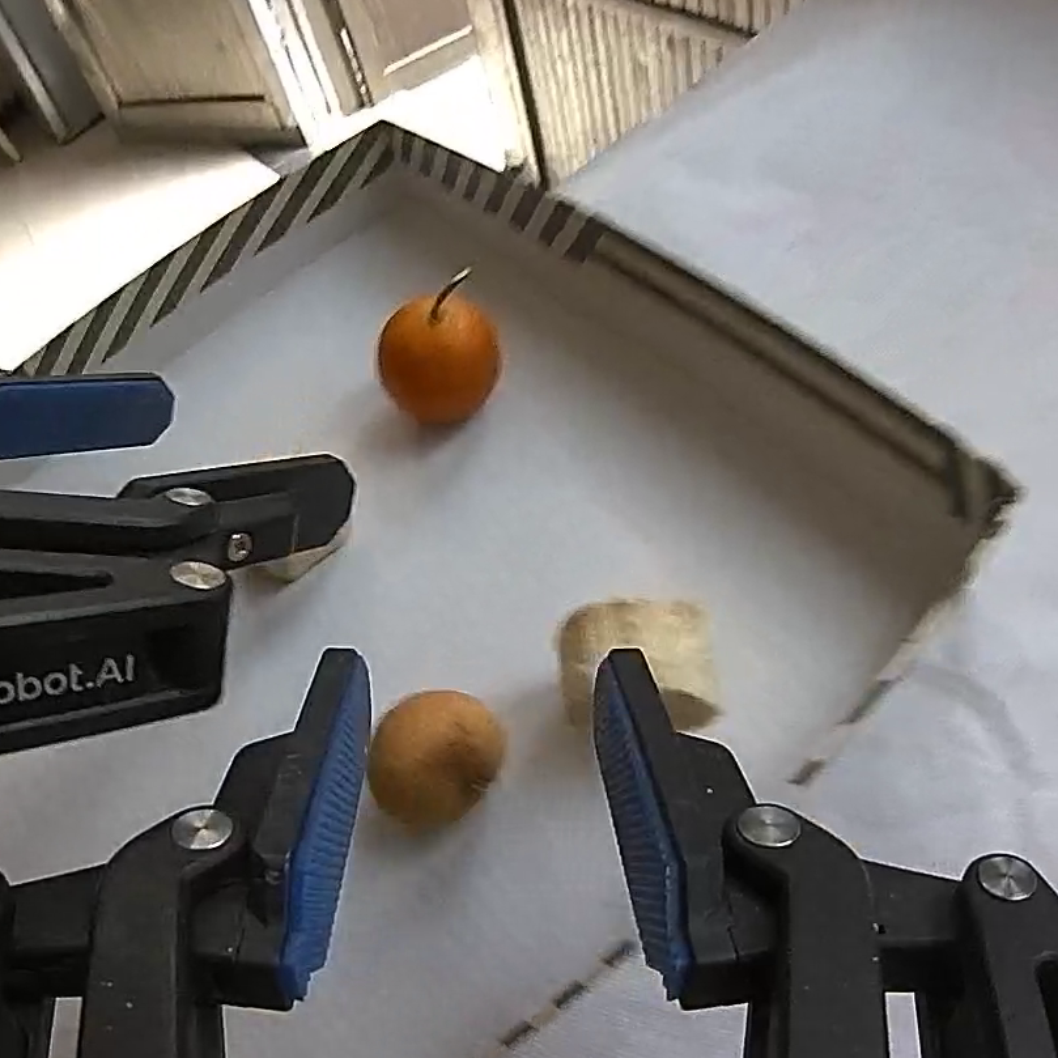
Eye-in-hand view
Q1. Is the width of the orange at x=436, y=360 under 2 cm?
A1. no

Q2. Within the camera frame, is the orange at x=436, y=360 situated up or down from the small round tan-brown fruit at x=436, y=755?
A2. up

